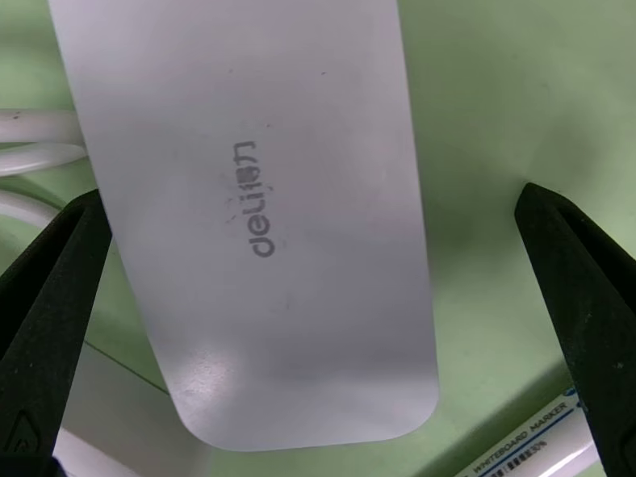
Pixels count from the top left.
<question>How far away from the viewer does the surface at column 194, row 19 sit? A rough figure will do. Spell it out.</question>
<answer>eight centimetres</answer>
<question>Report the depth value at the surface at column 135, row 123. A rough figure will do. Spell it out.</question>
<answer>nine centimetres</answer>
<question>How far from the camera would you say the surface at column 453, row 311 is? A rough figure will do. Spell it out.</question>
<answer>thirteen centimetres</answer>
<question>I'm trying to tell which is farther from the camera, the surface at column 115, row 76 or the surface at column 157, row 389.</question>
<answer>the surface at column 157, row 389</answer>
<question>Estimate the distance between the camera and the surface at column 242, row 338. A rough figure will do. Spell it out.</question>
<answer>eleven centimetres</answer>
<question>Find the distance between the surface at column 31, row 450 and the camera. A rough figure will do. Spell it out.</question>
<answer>seven centimetres</answer>
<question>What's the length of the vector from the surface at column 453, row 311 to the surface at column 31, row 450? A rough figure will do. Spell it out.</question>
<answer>ten centimetres</answer>
